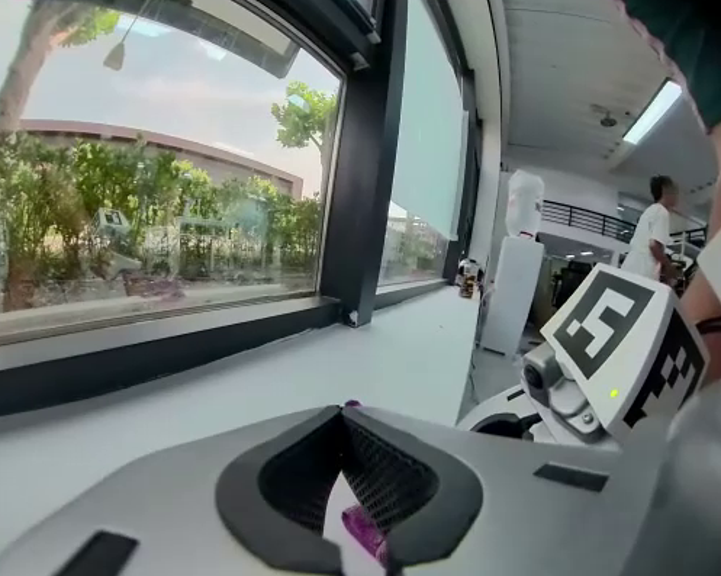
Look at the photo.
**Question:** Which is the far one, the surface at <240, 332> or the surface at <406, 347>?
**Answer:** The surface at <406, 347> is the more distant one.

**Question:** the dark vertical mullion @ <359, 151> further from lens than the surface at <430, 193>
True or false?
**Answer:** False

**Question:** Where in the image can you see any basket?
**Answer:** I don't see the basket anywhere in the frame.

